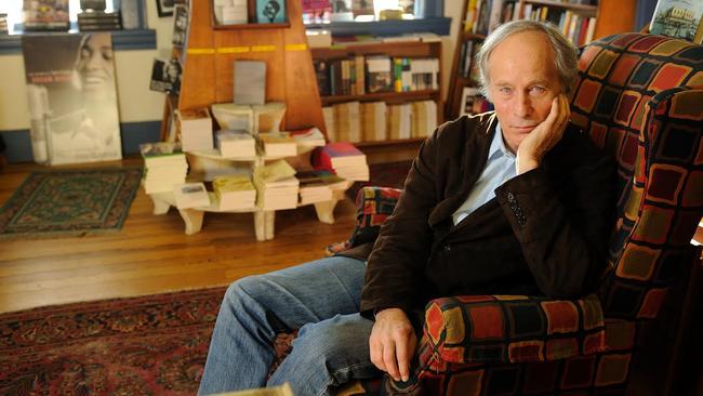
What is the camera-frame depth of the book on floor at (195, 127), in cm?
337.5
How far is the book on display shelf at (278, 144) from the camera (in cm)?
335.4
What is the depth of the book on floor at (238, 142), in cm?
332.2
